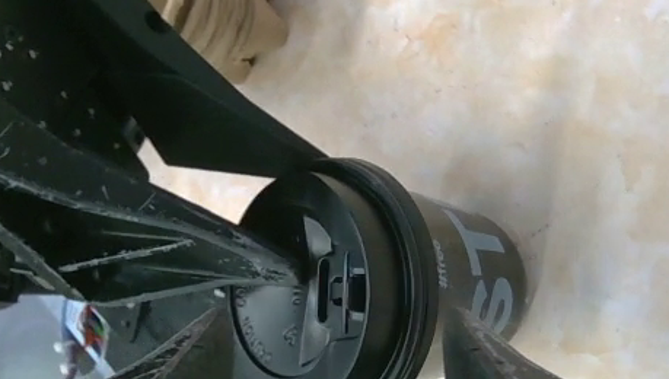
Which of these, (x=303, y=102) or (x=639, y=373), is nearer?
(x=639, y=373)

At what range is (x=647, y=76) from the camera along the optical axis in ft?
0.760

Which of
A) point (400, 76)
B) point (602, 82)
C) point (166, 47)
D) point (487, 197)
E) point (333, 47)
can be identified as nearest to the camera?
point (166, 47)

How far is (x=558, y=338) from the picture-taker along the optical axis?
0.244 meters

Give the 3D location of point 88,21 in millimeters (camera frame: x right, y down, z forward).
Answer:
(-79, -54, 208)

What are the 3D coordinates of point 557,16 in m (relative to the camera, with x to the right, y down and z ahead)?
(0.092, -0.071, 0.261)

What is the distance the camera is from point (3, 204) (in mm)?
189

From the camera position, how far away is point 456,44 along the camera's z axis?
0.298m

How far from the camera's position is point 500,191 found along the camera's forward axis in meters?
0.271

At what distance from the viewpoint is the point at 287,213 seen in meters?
0.214

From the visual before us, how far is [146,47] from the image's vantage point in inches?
8.22

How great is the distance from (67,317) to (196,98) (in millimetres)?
442

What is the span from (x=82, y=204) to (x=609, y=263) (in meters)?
0.185

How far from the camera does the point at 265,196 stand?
0.223 m

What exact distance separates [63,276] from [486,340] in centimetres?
15.1

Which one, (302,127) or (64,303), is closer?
(302,127)

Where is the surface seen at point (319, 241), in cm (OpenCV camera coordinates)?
(-0.4, 1.7, 20.0)

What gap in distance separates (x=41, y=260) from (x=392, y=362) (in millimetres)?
117

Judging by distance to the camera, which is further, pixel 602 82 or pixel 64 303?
pixel 64 303

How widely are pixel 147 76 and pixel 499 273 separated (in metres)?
0.141

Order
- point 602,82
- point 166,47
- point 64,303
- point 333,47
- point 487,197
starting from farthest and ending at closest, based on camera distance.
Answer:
1. point 64,303
2. point 333,47
3. point 487,197
4. point 602,82
5. point 166,47

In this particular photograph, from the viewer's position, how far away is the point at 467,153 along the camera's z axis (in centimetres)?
28.6

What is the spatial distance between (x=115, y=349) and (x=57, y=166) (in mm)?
367
